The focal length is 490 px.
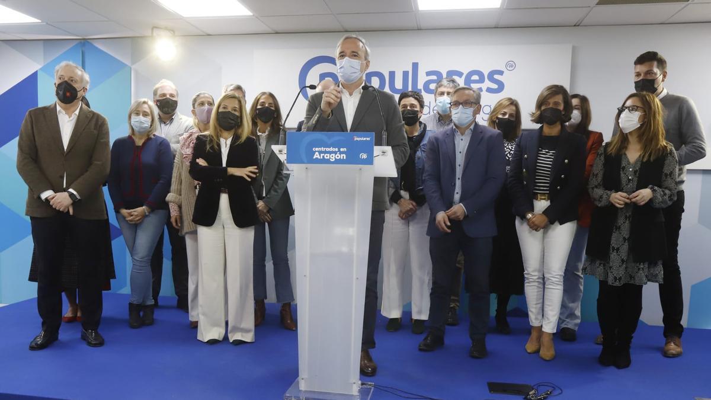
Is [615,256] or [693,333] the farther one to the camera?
[693,333]

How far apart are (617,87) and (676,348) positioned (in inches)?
93.5

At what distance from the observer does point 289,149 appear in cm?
216

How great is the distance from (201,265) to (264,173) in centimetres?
81

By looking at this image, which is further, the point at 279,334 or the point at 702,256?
the point at 702,256

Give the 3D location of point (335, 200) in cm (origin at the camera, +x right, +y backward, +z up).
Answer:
(-9, -222, 0)

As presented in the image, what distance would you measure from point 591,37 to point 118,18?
438cm

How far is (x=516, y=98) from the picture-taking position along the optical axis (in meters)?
4.60

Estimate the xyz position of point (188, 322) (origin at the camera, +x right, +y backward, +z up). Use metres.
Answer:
(-1.31, -3.87, -0.96)

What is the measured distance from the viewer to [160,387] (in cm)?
264

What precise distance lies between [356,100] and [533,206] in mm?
1353

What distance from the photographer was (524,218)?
3148 mm

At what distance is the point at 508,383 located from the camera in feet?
9.03

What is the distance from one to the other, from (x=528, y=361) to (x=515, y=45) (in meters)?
2.91

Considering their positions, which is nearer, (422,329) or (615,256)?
(615,256)

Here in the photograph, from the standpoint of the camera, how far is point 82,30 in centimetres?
501

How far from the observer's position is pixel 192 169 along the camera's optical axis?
127 inches

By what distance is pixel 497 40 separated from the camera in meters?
4.64

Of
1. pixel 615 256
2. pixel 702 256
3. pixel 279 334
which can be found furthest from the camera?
pixel 702 256

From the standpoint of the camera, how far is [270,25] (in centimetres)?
472

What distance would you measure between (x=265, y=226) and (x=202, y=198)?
0.78 metres

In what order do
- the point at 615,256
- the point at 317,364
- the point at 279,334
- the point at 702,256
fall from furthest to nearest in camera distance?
the point at 702,256
the point at 279,334
the point at 615,256
the point at 317,364

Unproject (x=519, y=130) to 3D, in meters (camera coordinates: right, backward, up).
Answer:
(1.27, -3.79, 0.53)
